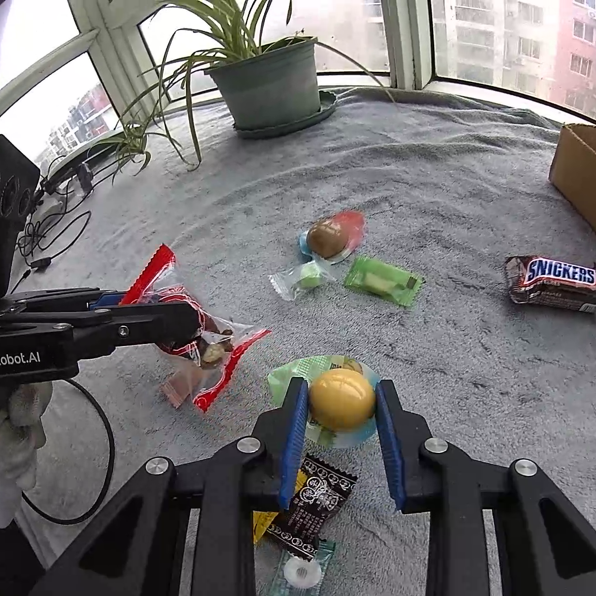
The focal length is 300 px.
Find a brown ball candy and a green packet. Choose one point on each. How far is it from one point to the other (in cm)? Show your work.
Brown ball candy: pixel (326, 238), depth ≈ 19.7 cm
Green packet: pixel (392, 283), depth ≈ 18.2 cm
Difference across the image ≈ 5.1 cm
Depth difference = 19.7 - 18.2 = 1.5 cm
Straight-line distance = √(difference across the image² + depth difference²) = √(5.1² + 1.5²) = 5.3 cm
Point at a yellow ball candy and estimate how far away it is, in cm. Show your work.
Pixel: (340, 396)
Edges: (342, 368), (342, 431)
Apparent span = 431 - 368 = 63 px
Actual span ≈ 2.4 cm
Distance from the camera = focal length × actual span / apparent span = 300 × 2.4 / 63 = 11.4 cm
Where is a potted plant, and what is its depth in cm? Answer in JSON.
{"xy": [266, 83], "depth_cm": 26.9}
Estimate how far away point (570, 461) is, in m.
0.109
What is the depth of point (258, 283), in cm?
20.4
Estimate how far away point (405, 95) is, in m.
0.338
